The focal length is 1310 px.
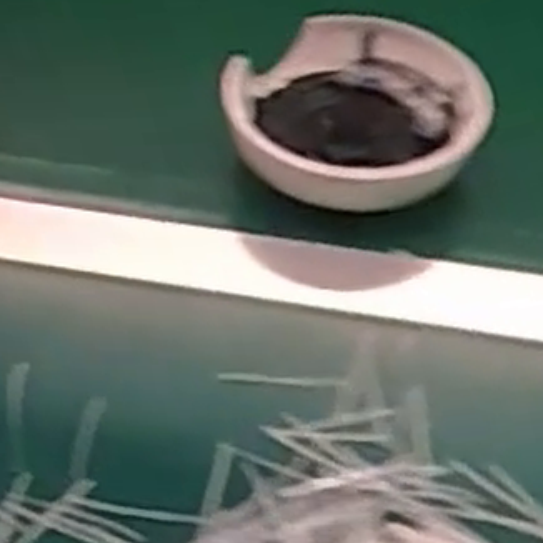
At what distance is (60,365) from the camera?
0.56 metres

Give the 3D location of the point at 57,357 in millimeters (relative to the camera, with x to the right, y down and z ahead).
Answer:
(-92, 37, 558)

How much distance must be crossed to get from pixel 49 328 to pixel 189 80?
0.54 metres

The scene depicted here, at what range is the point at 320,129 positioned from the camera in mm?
657

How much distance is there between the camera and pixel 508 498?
19.68 inches

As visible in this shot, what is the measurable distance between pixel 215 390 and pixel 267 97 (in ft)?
0.63

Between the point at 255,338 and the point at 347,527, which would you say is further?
the point at 255,338

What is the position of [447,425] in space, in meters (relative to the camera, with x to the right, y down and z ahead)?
(0.071, 0.062, 0.532)

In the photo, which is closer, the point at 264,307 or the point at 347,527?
the point at 347,527

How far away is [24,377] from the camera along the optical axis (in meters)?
0.55

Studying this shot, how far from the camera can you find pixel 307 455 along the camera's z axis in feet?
1.69

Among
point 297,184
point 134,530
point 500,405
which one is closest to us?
point 134,530

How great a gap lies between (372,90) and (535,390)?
0.606ft

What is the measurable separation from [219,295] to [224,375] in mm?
50

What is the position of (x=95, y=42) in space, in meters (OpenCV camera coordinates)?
(-0.141, -0.183, 1.053)

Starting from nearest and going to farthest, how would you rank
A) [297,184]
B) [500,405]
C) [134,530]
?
[134,530], [500,405], [297,184]

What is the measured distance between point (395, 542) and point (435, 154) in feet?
0.61

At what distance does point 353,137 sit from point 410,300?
0.351ft

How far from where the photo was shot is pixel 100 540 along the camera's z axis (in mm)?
485

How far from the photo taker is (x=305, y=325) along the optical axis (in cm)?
56.3

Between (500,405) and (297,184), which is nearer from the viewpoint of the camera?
(500,405)

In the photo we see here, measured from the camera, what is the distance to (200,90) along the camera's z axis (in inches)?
42.58

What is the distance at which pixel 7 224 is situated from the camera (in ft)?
1.99
